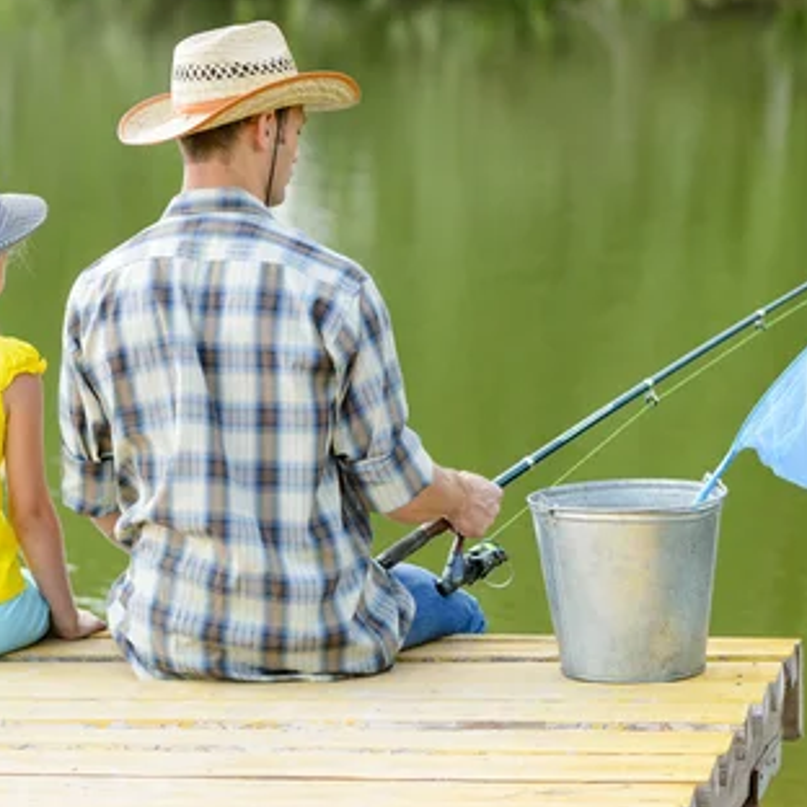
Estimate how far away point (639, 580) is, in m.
5.72
